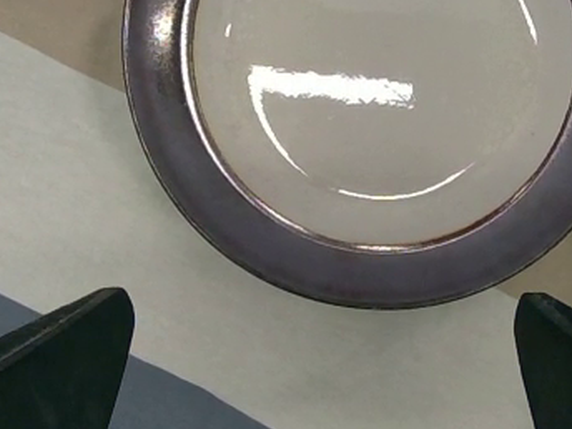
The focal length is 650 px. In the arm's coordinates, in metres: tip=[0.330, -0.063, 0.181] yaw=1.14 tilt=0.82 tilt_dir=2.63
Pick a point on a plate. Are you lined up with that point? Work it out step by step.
Plate: at (379, 54)
Where the gripper would land if lowered vertically: (307, 248)
Offset right in the picture ≈ 0.032 m
Offset up in the picture ≈ 0.086 m
Picture right, in the arm's axes = (cos(yaw), sin(yaw)) = (cos(1.14), sin(1.14)) = (0.418, 0.909)
Picture up, in the arm's axes = (-sin(yaw), cos(yaw)) = (-0.909, 0.418)
Move = offset right × picture right + offset up × picture up = 0.032 × (0.418, 0.909) + 0.086 × (-0.909, 0.418) = (-0.065, 0.065) m
Target = tip + move = (0.330, -0.063) + (-0.065, 0.065) = (0.265, 0.002) m
Distance to move = √((-0.065)² + 0.065²) = 0.092 m
Lined up (within 0.02 m)? 0.092 ≥ 0.02, so no
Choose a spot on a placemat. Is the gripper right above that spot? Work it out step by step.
Placemat: at (7, 153)
Where the gripper would land if lowered vertically: (307, 248)
Offset right in the picture ≈ -0.136 m
Offset up in the picture ≈ 0.041 m
Picture right, in the arm's axes = (cos(yaw), sin(yaw)) = (cos(1.14), sin(1.14)) = (0.418, 0.909)
Picture up, in the arm's axes = (-sin(yaw), cos(yaw)) = (-0.909, 0.418)
Move = offset right × picture right + offset up × picture up = -0.136 × (0.418, 0.909) + 0.041 × (-0.909, 0.418) = (-0.094, -0.106) m
Target = tip + move = (0.330, -0.063) + (-0.094, -0.106) = (0.236, -0.169) m
Distance to move = √((-0.094)² + (-0.106)²) = 0.142 m
Lined up (within 0.02 m)? 0.142 ≥ 0.02, so no
